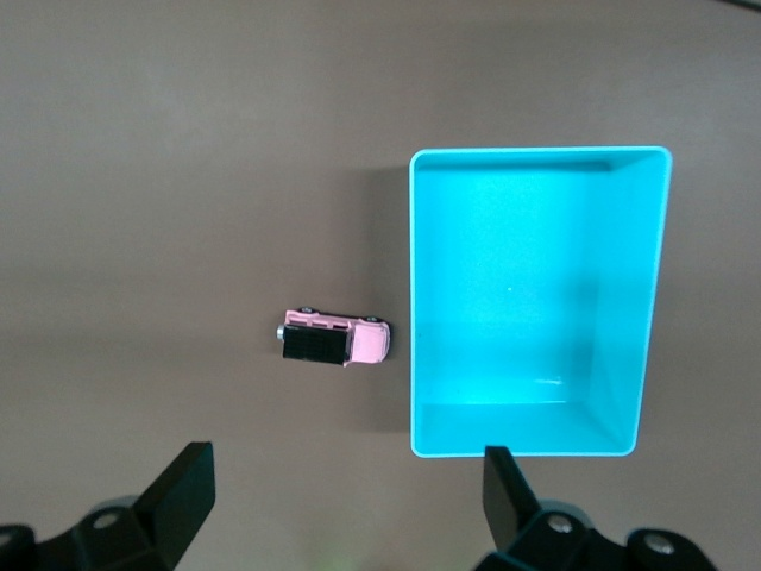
If a hook dragged the turquoise bin seen at (535, 243) horizontally until it lined up with the picture's centre, would it move right or left?

left

Scanning the gripper left-to-right across the camera view, does it line up with the pink jeep toy after or before crossing where it is now?

before

Would pushing the pink jeep toy toward the gripper mean moving it rightward in the camera's view?

yes

